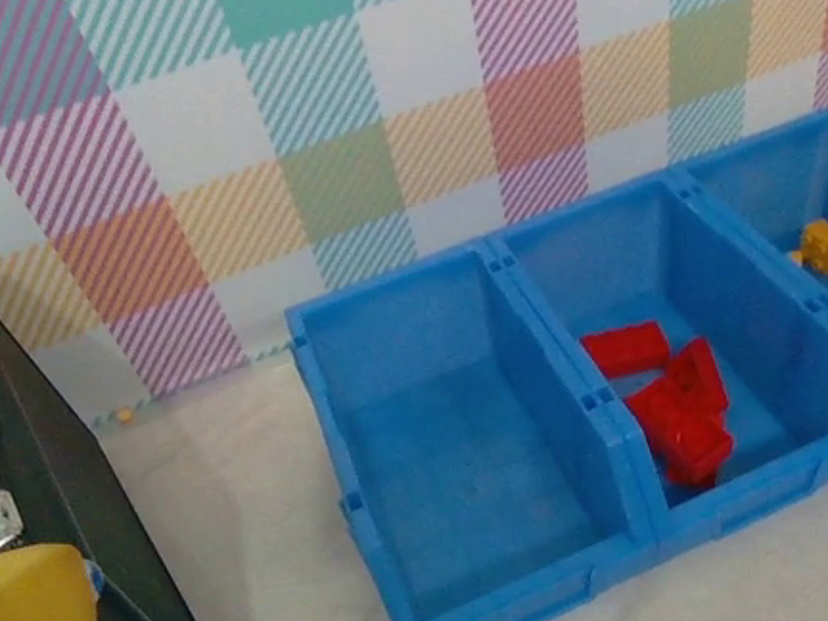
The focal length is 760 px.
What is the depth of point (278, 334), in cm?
67.2
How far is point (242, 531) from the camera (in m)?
0.533
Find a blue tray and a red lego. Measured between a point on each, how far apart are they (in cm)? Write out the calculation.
Blue tray: pixel (505, 493), depth: about 51.9 cm
Red lego: pixel (633, 349), depth: about 57.1 cm
Offset in the image plane: about 13.9 cm
Depth offset = 57.1 - 51.9 = 5.2 cm
Straight-line distance = sqrt(offset in the image plane^2 + depth offset^2) = sqrt(13.9^2 + 5.2^2) = 14.8 cm
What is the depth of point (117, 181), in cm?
53.6
